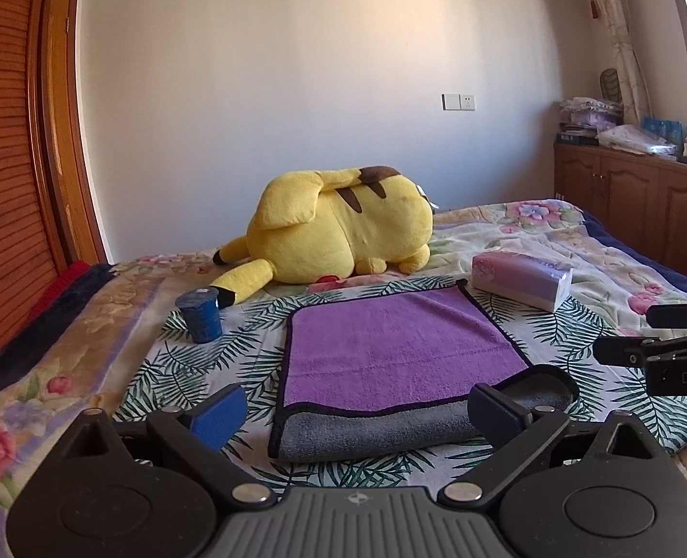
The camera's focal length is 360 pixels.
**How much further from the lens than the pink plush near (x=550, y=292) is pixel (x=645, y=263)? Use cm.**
There isn't a pink plush in this view.

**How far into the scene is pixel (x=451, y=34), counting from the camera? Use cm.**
About 138.1 centimeters.

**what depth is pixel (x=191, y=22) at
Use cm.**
Depth: 124.6 centimeters.

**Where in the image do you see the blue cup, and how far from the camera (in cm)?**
(x=200, y=315), 46.3 centimeters

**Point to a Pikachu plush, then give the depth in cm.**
(x=342, y=226), 67.6 centimeters

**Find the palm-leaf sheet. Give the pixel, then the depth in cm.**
(x=202, y=371), 41.6 centimeters

